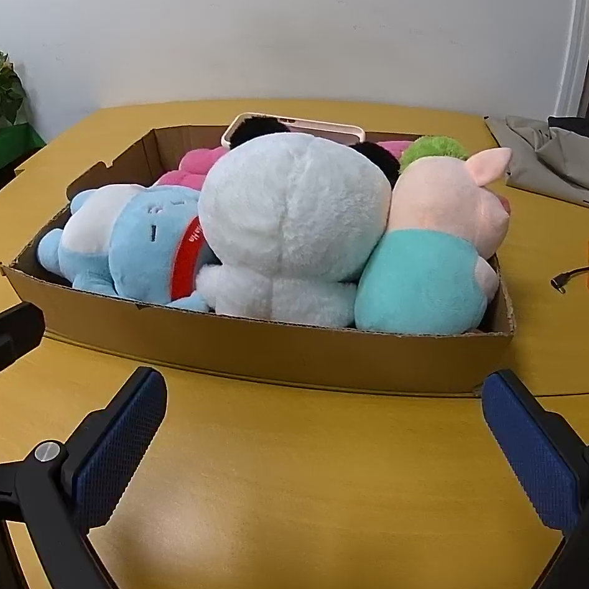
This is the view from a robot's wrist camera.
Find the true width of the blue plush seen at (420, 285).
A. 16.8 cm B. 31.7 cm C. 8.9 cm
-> C. 8.9 cm
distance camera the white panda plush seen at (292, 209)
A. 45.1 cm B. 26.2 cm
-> B. 26.2 cm
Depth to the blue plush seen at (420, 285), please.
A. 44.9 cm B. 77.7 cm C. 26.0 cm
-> C. 26.0 cm
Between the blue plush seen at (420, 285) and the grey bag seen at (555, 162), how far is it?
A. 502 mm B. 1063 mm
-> A. 502 mm
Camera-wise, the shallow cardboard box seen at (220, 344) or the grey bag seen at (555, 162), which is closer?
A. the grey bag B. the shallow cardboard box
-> B. the shallow cardboard box
